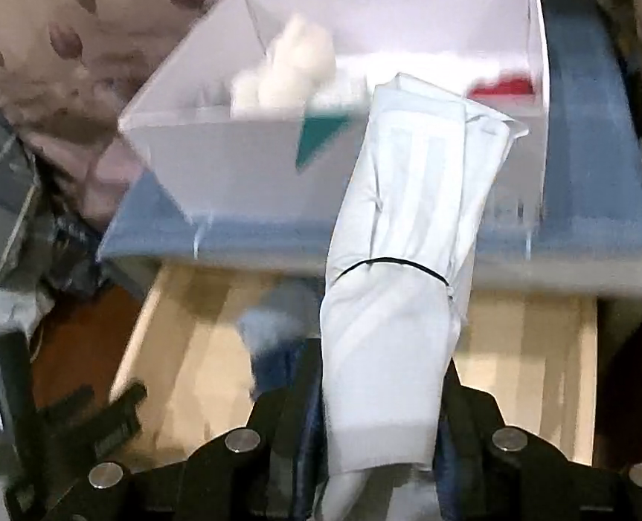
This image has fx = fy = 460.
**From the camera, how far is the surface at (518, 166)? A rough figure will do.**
23 centimeters

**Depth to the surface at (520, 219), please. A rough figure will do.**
26 centimeters

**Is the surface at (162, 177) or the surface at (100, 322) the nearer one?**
the surface at (162, 177)

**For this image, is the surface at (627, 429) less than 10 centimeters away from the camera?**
no

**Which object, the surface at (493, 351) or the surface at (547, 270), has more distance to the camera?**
the surface at (493, 351)

